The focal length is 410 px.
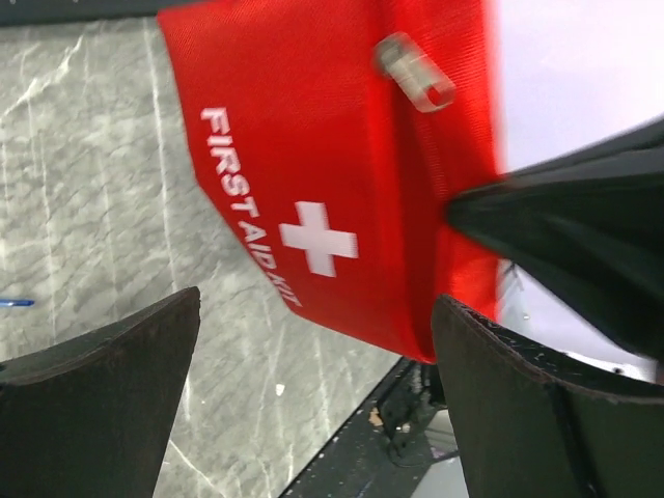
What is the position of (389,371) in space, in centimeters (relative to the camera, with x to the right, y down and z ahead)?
(6.4, 13.1, 44.3)

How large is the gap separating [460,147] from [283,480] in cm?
31.3

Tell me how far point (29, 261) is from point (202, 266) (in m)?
0.110

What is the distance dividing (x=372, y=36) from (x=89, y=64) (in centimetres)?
24.7

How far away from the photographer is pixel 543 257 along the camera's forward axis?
0.143 metres

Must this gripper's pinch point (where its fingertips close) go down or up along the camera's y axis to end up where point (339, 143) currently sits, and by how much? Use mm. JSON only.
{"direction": "up", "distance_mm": 56}

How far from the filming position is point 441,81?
12.2cm

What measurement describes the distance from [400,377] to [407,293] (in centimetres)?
30.2

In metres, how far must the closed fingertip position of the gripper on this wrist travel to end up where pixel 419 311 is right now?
0.055

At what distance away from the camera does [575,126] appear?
1.729ft

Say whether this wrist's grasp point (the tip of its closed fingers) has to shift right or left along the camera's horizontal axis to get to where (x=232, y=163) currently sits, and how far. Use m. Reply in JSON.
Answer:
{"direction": "left", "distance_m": 0.036}

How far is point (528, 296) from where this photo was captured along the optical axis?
68.5 centimetres

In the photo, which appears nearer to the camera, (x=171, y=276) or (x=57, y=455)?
(x=57, y=455)

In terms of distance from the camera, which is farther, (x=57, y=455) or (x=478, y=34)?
(x=478, y=34)

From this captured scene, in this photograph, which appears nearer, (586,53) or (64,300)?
(64,300)

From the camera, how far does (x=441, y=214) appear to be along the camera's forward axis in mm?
157

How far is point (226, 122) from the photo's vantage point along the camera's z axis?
0.533ft

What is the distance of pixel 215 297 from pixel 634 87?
0.527m

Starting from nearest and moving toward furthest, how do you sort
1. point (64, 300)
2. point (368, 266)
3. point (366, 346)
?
1. point (368, 266)
2. point (64, 300)
3. point (366, 346)

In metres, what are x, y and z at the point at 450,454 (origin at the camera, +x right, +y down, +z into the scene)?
(0.146, 0.246, 0.489)

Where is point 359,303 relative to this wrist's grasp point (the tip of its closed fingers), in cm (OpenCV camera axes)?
(1.9, 0.6, 3.8)

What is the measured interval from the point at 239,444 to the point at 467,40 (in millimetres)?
310

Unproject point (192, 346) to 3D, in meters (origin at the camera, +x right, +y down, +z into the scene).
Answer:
(-0.048, 0.033, 0.142)

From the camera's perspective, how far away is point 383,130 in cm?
13.6

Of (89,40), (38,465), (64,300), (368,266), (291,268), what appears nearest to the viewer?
(38,465)

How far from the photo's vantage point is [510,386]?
83mm

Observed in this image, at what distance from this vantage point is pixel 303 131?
14.8 centimetres
